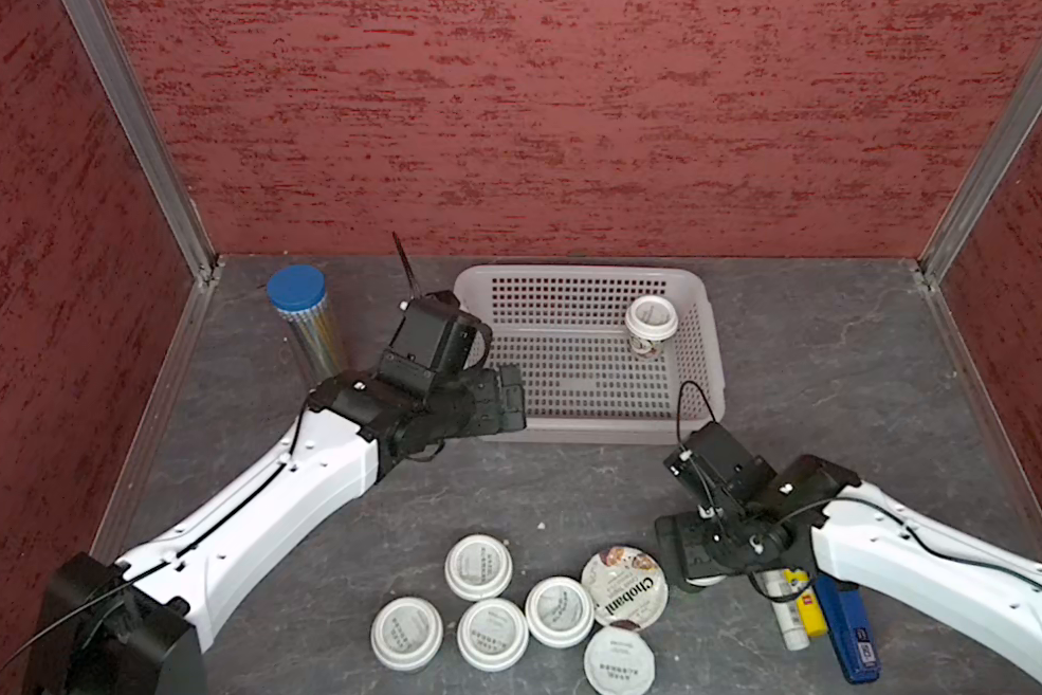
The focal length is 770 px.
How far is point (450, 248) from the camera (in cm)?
127.0
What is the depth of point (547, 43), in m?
0.98
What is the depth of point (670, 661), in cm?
84.7
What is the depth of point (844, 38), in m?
0.97
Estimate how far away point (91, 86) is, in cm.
97.2
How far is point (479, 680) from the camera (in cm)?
83.4
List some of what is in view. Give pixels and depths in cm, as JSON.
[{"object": "white yogurt cup", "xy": [561, 610], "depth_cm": 82.0}, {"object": "white yogurt cup", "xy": [492, 634], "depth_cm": 80.0}, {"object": "white yogurt cup", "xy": [407, 634], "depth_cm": 80.1}, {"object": "blue-lidded clear tube", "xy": [299, 291], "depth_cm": 91.1}, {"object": "white yogurt cup", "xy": [476, 567], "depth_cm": 84.6}, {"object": "white perforated plastic basket", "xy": [566, 329], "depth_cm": 113.0}]
